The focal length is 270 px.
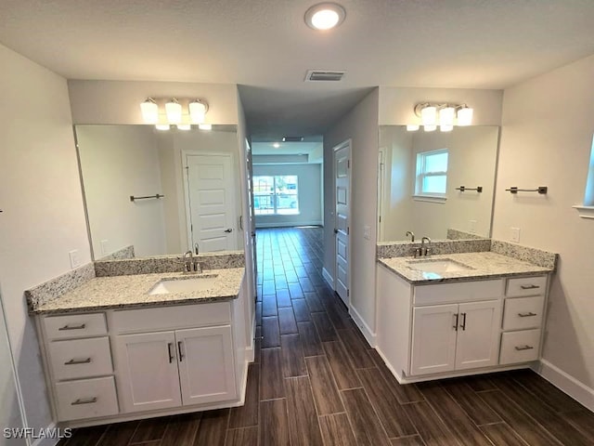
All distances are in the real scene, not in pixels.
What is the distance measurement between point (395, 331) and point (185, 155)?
2.32 metres

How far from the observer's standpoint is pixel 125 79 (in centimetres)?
202

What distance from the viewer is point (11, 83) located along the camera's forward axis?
154 cm

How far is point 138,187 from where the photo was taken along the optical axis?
231 centimetres

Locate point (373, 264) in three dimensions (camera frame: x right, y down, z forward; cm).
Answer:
(73, 40, 257)

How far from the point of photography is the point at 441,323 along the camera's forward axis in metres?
2.06

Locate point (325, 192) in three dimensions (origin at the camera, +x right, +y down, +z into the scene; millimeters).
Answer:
(466, -497, 4430)

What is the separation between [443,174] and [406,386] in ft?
6.32

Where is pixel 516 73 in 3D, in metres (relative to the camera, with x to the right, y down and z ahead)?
(1.69, -1.15, 2.08)

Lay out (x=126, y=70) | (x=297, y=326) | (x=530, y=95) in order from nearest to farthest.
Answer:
1. (x=126, y=70)
2. (x=530, y=95)
3. (x=297, y=326)

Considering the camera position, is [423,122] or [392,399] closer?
[392,399]

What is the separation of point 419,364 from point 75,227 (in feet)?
9.19

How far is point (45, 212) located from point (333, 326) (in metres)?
2.73

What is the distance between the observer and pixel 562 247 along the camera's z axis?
2.03 meters

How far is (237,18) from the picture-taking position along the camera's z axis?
1.29 metres

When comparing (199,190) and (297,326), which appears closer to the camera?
(199,190)

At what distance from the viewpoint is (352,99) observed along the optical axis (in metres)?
2.65

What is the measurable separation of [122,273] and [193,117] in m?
1.41

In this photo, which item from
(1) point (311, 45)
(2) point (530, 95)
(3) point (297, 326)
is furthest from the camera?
(3) point (297, 326)

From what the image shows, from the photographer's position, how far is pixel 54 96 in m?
1.87

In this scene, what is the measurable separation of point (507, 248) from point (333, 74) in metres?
2.19

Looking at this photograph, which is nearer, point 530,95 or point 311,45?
point 311,45

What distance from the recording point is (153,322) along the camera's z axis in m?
1.76
